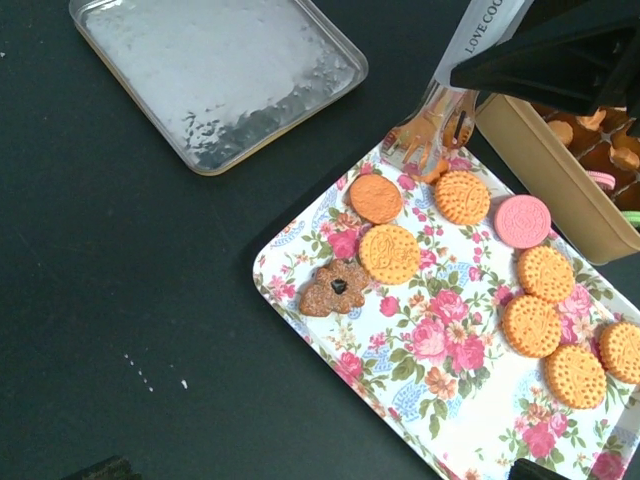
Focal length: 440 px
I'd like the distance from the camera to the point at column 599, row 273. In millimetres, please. It's about 378 mm away.
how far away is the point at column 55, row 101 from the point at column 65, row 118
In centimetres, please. They're about 1.6 cm apart.
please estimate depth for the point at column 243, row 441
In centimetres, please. Roughly 27.6 cm from the viewpoint.
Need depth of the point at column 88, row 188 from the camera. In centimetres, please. It's 30.7 cm away.
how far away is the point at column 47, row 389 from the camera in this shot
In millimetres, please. It's about 263 mm away.
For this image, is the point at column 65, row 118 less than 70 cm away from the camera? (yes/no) yes
